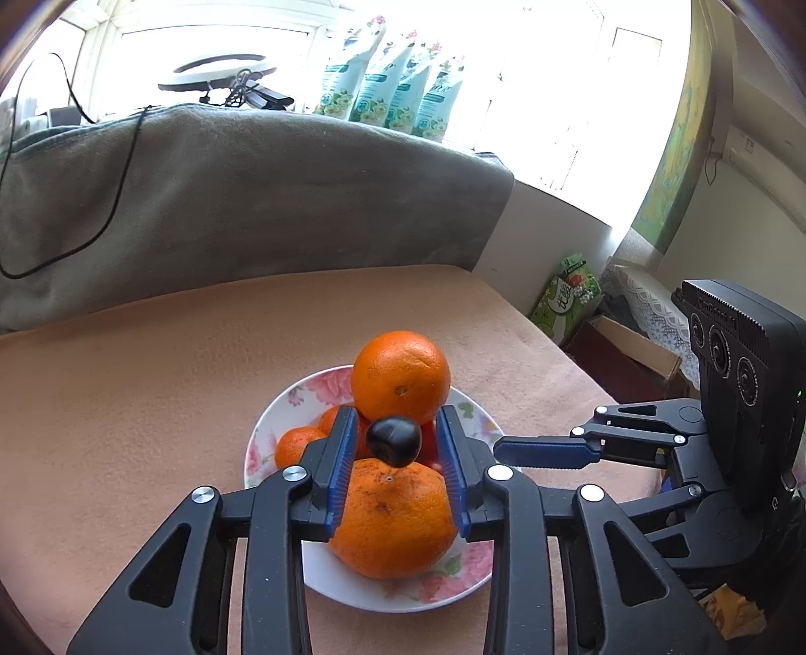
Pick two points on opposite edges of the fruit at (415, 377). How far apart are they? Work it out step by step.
True span ≈ 5.9 cm
Edges: (352, 374), (450, 380)
Apparent span = √((450 − 352)² + (380 − 374)²) = 98 px
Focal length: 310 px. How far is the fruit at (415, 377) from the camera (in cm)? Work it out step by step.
Depth = focal length × true span / apparent span = 310 × 5.9 / 98 = 18.7 cm
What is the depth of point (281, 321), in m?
0.290
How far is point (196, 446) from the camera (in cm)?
17.2
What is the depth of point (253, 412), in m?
0.211
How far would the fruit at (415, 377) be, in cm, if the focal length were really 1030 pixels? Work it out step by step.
Depth = focal length × true span / apparent span = 1030 × 5.9 / 98 = 62.0 cm
